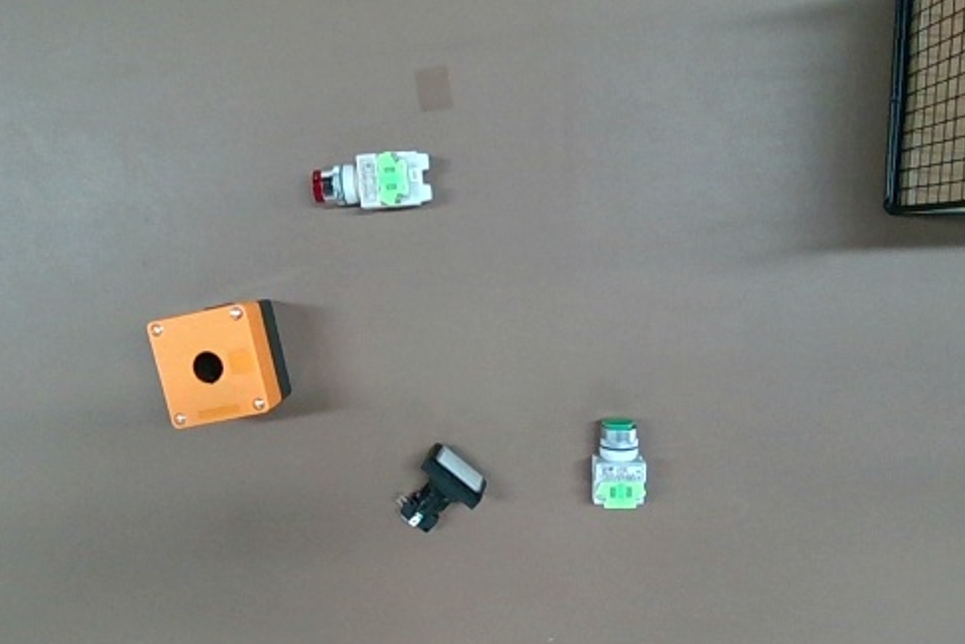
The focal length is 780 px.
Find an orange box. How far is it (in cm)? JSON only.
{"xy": [218, 355], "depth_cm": 52.7}
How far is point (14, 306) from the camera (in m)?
0.593
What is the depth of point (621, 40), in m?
0.540
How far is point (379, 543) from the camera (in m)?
0.612
